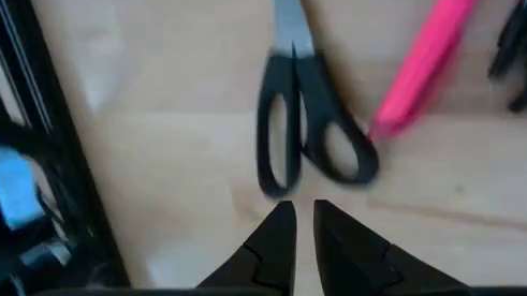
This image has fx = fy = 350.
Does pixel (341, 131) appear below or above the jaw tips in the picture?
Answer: Pixel (341, 131) appears above the jaw tips in the picture.
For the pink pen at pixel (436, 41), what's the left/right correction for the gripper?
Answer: Around 4.8 cm to the right.
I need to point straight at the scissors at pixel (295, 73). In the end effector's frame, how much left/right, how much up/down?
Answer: The gripper should go 0.2 cm to the right and 3.4 cm up.
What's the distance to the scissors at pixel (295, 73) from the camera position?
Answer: Looks like 15.9 cm.
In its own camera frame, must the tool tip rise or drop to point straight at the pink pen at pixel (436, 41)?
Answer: Go up.
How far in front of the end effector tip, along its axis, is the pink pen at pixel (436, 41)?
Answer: Roughly 2.9 cm ahead of the tips.
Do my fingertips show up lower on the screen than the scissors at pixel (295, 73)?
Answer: Yes.
